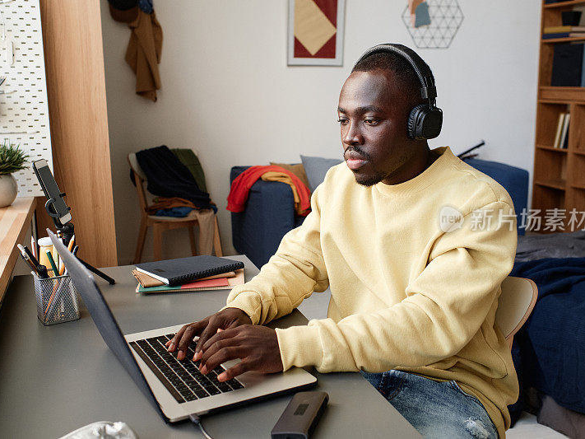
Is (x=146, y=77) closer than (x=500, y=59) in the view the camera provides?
Yes

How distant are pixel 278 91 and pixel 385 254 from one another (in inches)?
131

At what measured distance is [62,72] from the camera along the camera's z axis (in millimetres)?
2618

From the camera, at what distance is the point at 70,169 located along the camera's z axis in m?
2.69

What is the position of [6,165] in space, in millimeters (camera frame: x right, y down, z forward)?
(-1033, -196, 2145)

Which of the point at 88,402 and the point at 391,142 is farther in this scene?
the point at 391,142

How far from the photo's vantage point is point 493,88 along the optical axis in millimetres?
5034

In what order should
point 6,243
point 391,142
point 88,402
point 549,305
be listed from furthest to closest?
point 549,305 > point 6,243 > point 391,142 > point 88,402

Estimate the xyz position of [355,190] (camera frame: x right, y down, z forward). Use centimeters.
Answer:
(14, -7, 137)

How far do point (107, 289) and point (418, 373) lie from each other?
76 cm

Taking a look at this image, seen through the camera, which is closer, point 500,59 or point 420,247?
point 420,247

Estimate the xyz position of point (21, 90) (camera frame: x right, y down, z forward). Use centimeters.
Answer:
(-113, -54, 249)

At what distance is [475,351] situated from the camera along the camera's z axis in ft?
3.89

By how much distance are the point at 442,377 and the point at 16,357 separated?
0.80 m

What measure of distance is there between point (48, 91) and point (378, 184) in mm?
1892

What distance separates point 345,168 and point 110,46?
3004 mm

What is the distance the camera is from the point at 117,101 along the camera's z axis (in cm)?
402

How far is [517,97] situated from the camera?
5.12m

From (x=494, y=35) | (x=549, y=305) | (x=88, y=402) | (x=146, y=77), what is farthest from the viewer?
(x=494, y=35)

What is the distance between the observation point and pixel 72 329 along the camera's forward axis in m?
1.19

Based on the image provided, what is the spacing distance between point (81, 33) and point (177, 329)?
1924 mm

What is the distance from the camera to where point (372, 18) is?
178 inches

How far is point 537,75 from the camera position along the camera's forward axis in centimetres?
512
